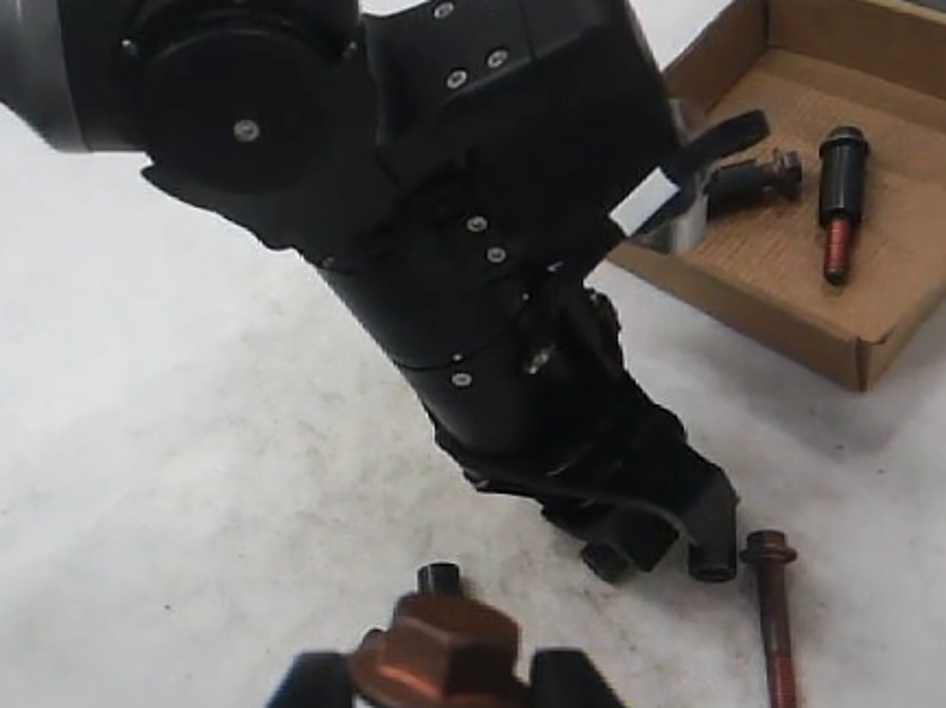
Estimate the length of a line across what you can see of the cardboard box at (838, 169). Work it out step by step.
True span ≈ 16.2 cm
Opposite edges: (752, 337), (922, 9)
Apparent span = √((922 - 752)² + (337 - 9)²) = 369 px
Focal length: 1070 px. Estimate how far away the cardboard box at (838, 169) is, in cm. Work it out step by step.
Distance = focal length · true span / apparent span = 1070 · 16.2 / 369 = 47.0 cm
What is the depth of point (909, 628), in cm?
38.5
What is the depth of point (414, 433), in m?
0.49
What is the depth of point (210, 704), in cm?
46.2
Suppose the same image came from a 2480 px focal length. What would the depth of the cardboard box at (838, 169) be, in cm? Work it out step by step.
Distance = focal length · true span / apparent span = 2480 · 16.2 / 369 = 108.9 cm
